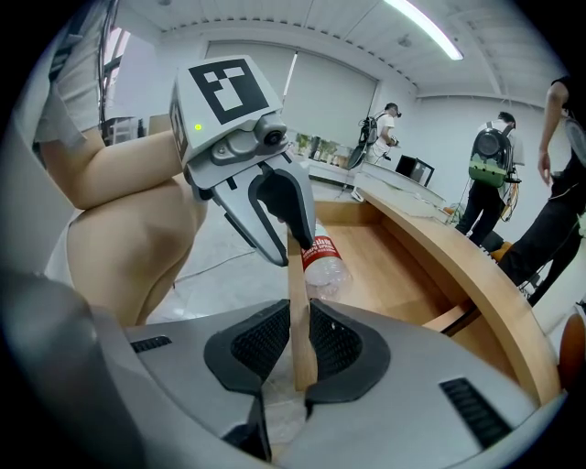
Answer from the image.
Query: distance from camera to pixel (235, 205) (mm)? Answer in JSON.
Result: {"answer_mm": 112}
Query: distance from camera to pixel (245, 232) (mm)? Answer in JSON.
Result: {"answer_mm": 118}
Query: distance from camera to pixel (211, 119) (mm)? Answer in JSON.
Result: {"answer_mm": 71}
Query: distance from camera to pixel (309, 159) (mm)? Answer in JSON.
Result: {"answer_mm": 2568}
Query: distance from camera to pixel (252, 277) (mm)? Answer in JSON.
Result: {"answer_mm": 563}
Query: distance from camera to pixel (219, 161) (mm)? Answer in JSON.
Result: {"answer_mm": 98}
